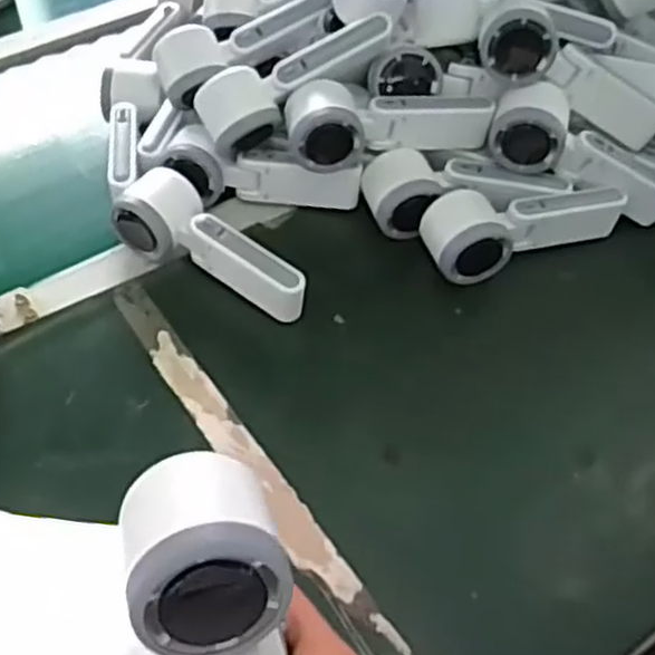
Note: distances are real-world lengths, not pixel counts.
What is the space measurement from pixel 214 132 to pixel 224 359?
186 mm

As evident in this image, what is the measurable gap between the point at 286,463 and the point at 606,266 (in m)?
0.316

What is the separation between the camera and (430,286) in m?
0.663

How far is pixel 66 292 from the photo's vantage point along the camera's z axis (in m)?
0.610

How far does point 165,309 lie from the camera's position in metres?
0.606

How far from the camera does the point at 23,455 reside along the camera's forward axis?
20.59 inches

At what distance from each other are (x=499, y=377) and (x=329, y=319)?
0.434 feet

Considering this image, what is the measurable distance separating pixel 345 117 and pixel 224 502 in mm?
386

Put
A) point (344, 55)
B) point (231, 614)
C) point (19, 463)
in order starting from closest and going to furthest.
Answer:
point (231, 614) < point (19, 463) < point (344, 55)

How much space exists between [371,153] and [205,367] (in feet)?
0.736

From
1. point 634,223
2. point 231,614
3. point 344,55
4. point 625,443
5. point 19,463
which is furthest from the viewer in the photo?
point 634,223

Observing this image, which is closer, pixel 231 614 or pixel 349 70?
pixel 231 614

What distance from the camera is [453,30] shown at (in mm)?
671

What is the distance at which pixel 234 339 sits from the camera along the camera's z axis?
1.950 ft

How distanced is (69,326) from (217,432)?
14.1 cm

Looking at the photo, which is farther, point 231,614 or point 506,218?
point 506,218

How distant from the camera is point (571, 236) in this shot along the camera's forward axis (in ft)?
2.205

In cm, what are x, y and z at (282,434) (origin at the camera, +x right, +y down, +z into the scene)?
(-3.2, 7.1, 54.9)

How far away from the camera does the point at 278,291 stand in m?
0.589

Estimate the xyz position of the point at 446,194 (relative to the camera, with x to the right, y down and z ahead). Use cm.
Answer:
(9.1, -10.5, 63.6)

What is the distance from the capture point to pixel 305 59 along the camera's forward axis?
24.84 inches

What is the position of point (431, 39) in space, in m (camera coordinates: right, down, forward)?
(0.086, -0.244, 0.679)

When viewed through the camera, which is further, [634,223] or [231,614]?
[634,223]
